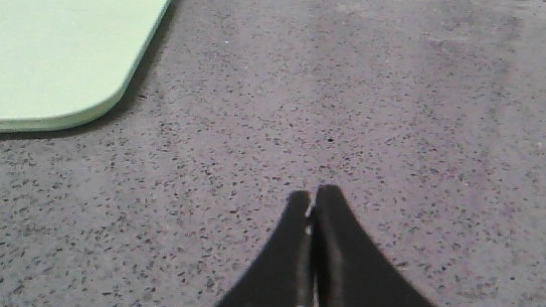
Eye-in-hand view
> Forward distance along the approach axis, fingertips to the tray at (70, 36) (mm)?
275mm
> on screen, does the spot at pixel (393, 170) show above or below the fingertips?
above
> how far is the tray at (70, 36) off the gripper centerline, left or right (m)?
0.190m to the left
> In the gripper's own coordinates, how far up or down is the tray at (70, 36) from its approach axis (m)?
0.025m down
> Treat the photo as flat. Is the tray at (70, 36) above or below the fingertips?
above
